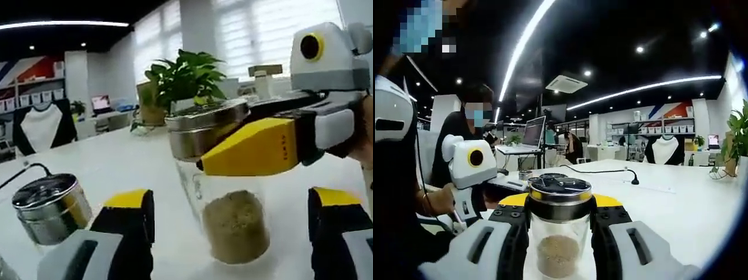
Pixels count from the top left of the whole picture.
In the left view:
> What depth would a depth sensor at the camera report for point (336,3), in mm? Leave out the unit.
1188
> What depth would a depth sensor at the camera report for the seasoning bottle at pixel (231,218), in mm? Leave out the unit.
113
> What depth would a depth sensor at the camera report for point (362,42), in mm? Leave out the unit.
94
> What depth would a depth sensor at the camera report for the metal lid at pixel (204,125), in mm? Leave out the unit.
100
